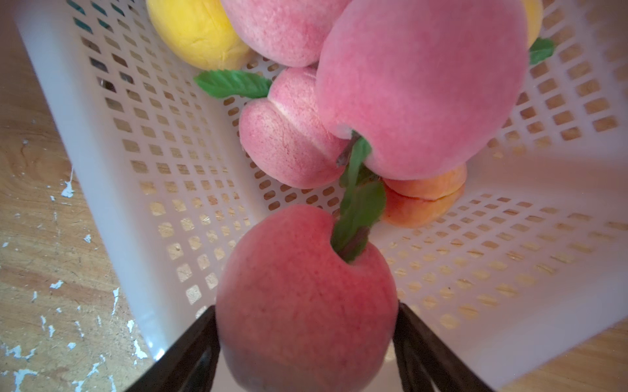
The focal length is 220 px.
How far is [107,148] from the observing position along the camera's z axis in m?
0.095

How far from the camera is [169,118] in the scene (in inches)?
5.36

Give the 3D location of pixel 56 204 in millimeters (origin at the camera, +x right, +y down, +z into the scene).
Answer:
(-250, 11, 218)

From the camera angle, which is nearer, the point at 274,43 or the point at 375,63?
the point at 375,63

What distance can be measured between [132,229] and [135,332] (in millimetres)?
181

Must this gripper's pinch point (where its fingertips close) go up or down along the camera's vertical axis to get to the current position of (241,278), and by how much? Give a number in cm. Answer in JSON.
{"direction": "up", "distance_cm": 2.1}

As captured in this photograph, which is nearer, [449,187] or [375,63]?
[375,63]

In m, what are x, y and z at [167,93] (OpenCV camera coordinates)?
(-0.091, -0.060, 0.143)

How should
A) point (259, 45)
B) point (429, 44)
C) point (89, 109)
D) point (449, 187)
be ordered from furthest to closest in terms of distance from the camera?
point (449, 187)
point (259, 45)
point (89, 109)
point (429, 44)

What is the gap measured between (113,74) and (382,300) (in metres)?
0.162

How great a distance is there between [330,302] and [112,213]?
93mm

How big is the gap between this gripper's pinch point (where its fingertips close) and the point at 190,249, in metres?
0.069

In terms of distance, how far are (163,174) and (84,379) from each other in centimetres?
23.0

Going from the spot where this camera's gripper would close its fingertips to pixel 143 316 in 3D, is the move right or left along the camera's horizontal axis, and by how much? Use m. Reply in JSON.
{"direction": "left", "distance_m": 0.067}

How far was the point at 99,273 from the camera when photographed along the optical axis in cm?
21.2

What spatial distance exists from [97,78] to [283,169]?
0.099 meters

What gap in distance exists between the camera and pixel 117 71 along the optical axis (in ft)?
0.381

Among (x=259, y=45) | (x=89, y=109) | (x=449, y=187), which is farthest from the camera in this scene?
(x=449, y=187)

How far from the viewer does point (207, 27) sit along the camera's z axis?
0.142 m

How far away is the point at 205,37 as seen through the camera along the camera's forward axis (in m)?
0.145

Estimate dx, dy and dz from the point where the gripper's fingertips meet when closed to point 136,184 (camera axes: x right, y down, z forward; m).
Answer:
(-0.079, -0.054, 0.005)

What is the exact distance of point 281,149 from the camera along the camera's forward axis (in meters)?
0.137

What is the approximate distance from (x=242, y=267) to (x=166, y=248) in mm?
46

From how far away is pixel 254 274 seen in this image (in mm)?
80

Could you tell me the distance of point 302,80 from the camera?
0.404 ft

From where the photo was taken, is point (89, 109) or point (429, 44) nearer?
point (429, 44)

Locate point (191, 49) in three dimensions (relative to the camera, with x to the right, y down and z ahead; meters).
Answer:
(-0.081, -0.092, 0.152)
